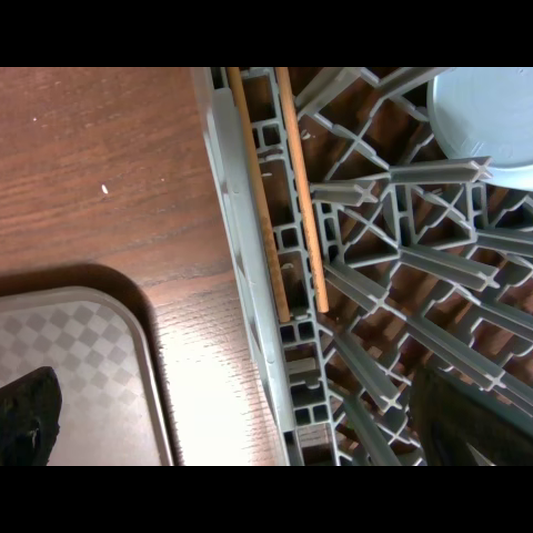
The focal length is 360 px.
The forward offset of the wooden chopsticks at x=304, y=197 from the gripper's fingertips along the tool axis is 15.1 centimeters.
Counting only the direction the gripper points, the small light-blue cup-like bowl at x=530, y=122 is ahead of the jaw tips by 9.3 centimeters.
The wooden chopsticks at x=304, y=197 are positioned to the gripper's right.
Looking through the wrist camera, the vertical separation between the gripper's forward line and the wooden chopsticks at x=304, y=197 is 1.6 centimeters up.
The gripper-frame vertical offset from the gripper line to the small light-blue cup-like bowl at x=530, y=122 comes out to 6.3 centimeters up.
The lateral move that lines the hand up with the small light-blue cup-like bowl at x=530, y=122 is 12.9 centimeters to the right.
